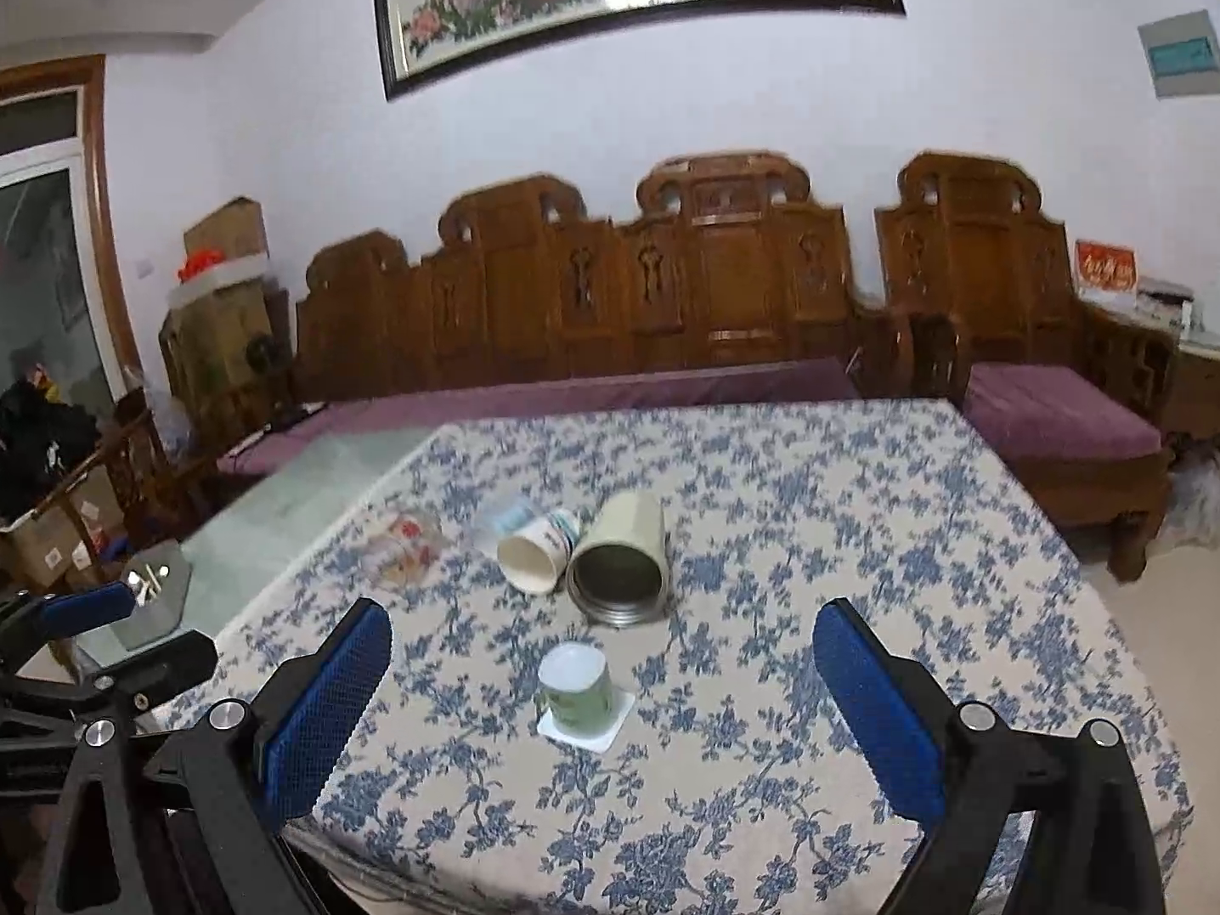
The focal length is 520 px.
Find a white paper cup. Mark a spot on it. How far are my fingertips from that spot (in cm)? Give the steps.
Where the fingertips would meet: at (606, 604), depth ≈ 12.9 cm
White paper cup: at (531, 556), depth ≈ 52.7 cm
Forward = object depth - fingertip depth = 52.7 - 12.9 = 39.8 cm
Right of the fingertips ≈ -7.3 cm
Down from the fingertips ≈ 6.1 cm
Straight-line distance = √(forward² + right² + down²) = √(39.8² + (-7.3)² + 6.1²) = 40.9 cm
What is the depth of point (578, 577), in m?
0.480
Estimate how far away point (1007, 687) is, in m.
0.298
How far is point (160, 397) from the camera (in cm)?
147.0
